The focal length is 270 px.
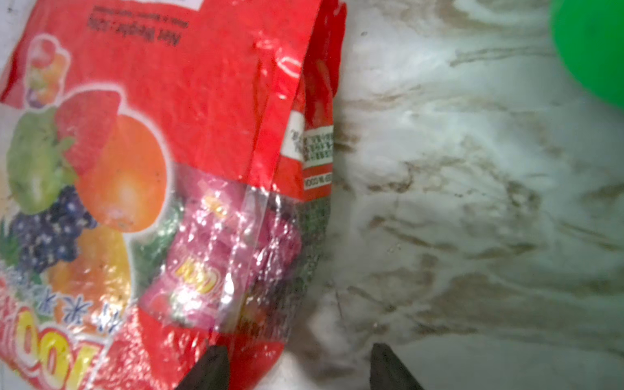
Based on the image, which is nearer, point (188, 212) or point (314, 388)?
point (188, 212)

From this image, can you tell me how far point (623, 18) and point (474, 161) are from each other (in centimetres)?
4.6

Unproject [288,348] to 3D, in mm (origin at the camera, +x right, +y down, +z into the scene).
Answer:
(-10, 61, 115)

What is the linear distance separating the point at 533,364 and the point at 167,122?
0.460 feet

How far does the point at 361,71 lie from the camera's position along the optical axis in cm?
12.0

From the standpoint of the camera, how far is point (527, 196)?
9.7 centimetres

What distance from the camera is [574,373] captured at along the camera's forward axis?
0.09 m

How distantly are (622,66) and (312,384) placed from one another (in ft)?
0.44

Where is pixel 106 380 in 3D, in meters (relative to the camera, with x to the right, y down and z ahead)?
(-0.069, 0.058, 0.086)

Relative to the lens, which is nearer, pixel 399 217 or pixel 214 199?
pixel 214 199

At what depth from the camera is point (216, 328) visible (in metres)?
0.08

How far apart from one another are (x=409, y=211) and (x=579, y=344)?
0.205 feet

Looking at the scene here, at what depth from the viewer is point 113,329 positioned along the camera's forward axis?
0.09 metres

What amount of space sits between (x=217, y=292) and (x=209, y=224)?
0.02 m

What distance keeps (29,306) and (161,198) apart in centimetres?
7.0

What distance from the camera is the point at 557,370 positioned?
0.09 metres

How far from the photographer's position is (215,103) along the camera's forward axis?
0.09 meters

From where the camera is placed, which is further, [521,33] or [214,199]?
[521,33]

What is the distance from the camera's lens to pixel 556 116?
9.8 cm

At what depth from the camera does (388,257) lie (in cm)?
10.8

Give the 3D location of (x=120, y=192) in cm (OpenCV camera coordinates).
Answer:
(-6.5, -0.1, 9.0)
